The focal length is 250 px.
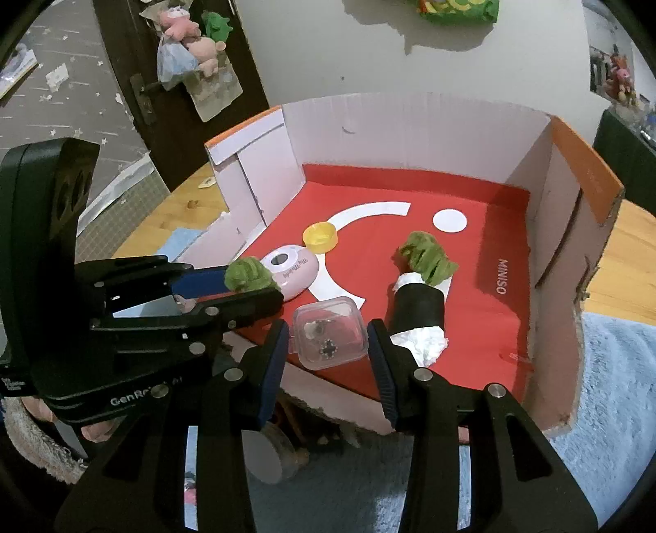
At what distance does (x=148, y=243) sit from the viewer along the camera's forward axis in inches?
13.84

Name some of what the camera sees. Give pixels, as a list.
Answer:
- small clear plastic box [329,333]

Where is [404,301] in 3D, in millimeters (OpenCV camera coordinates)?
(48, 24, 148)

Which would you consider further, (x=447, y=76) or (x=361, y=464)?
(x=447, y=76)

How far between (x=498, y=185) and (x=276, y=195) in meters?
0.234

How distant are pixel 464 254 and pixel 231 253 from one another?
0.702 feet

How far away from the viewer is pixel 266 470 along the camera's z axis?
0.099 meters

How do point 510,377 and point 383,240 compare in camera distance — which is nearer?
point 510,377

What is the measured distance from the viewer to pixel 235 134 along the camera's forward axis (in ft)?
0.671

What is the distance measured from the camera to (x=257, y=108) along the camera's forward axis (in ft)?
4.234

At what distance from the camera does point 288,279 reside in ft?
0.576

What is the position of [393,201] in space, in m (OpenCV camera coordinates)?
(0.069, -0.062, 0.248)

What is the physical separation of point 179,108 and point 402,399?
1.316 m

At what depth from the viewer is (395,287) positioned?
163 mm

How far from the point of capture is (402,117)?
19.9 centimetres

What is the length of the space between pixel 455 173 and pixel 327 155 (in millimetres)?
141

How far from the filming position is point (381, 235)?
221mm

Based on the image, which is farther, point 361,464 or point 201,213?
point 201,213
